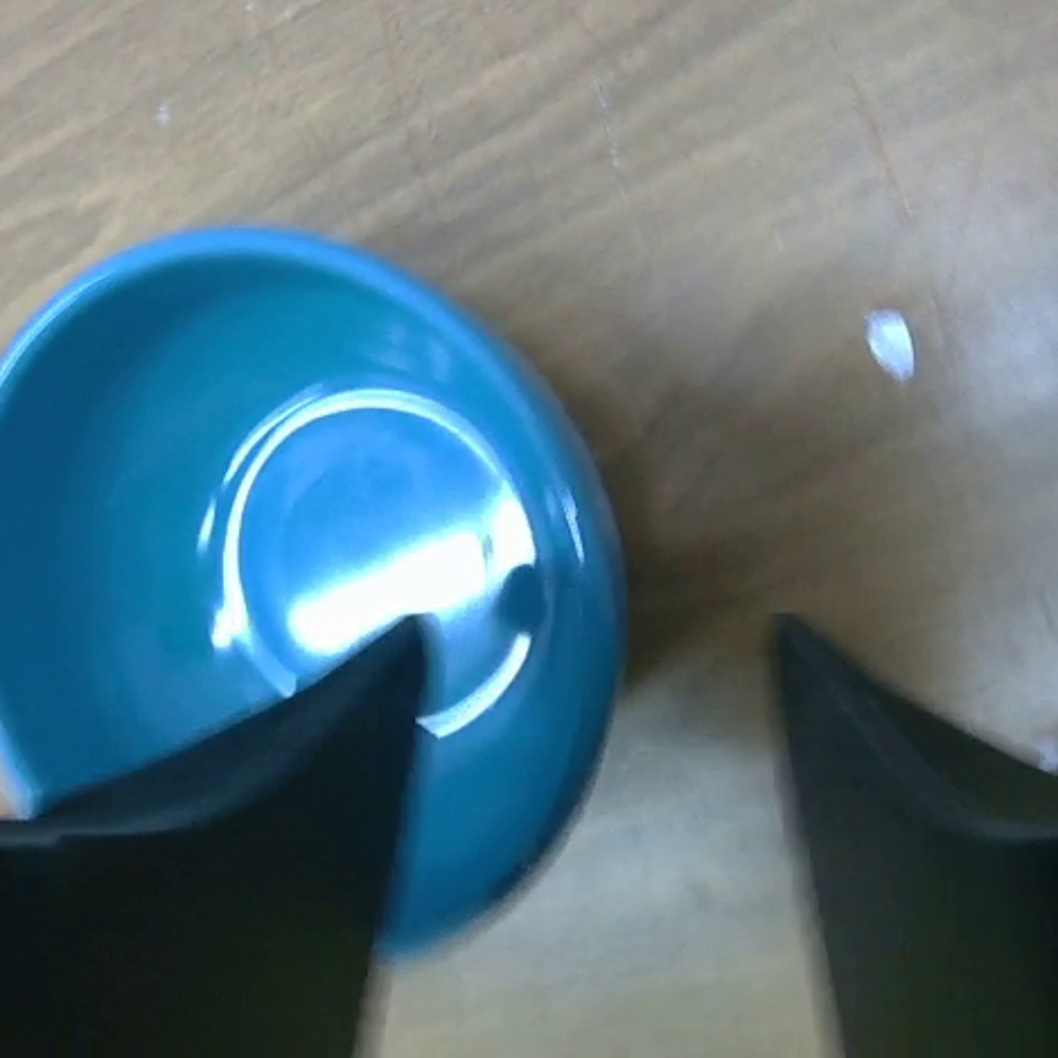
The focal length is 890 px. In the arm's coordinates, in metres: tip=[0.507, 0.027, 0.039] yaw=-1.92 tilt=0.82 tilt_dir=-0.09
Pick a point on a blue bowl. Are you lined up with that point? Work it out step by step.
Blue bowl: pixel (247, 450)
Spot straight below the gripper: (599, 638)
Error right in the picture ≈ -0.070 m
Error up in the picture ≈ 0.032 m
Picture right, in the arm's axes = (cos(yaw), sin(yaw)) = (cos(-1.92), sin(-1.92)) = (-0.342, -0.940)
Picture up, in the arm's axes = (-sin(yaw), cos(yaw)) = (0.940, -0.342)
Move = error right · picture right + error up · picture up = -0.070 · (-0.342, -0.940) + 0.032 · (0.940, -0.342) = (0.054, 0.055) m
Target = tip + move = (0.507, 0.027) + (0.054, 0.055) = (0.561, 0.082) m
Distance to move = √(0.054² + 0.055²) = 0.077 m
Lined up (within 0.02 m)? 0.077 ≥ 0.02, so no
